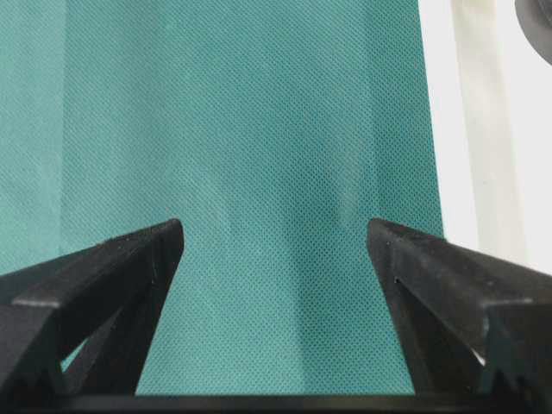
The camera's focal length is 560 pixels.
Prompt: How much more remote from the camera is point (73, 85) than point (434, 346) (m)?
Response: 0.107 m

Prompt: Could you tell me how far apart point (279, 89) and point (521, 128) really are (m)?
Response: 0.096 m

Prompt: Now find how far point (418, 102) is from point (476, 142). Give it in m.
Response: 0.027 m

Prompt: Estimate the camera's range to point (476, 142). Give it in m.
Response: 0.217 m

